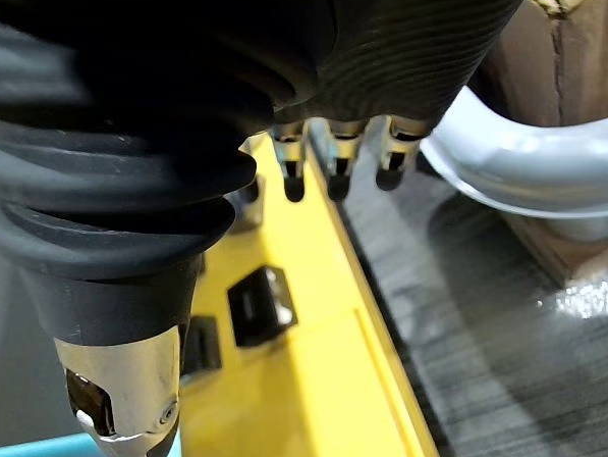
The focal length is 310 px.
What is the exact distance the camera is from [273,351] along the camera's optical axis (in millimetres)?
478

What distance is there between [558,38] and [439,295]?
49.6 cm

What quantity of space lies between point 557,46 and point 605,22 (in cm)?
1.6

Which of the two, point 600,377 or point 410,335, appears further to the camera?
point 410,335

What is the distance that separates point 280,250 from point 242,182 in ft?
1.50

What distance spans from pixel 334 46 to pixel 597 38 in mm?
113

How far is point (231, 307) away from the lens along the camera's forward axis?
1.701ft

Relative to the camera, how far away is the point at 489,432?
470 mm

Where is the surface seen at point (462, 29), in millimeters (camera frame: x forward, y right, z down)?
(66, 32, -41)

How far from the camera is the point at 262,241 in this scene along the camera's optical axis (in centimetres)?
54.2

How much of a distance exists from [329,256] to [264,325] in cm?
15.0

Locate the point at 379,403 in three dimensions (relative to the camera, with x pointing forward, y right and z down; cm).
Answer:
(37.5, 9.3, 21.5)

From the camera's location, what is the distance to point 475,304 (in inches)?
20.28

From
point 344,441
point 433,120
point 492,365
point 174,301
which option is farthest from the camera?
point 492,365

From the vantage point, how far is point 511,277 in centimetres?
49.6

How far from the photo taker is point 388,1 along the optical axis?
2.27 inches

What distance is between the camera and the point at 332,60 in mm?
70

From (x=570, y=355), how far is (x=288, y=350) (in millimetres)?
403

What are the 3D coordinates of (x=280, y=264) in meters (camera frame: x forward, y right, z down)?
(0.509, -0.039, 0.060)

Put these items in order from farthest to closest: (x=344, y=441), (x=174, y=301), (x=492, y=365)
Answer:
(x=492, y=365), (x=344, y=441), (x=174, y=301)

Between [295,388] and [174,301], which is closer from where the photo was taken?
[174,301]

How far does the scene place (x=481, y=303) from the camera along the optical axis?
511mm

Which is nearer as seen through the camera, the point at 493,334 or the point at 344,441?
the point at 344,441
